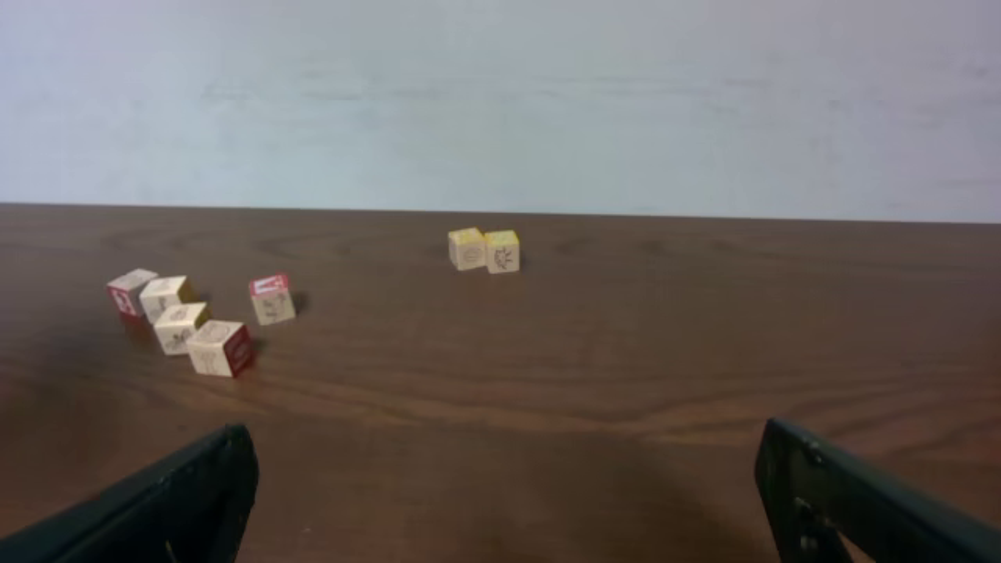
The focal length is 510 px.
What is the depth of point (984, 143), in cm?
52.0
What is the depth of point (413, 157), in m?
0.61
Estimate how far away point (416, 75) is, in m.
0.56
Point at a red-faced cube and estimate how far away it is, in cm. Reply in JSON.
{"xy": [127, 286], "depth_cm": 43.7}
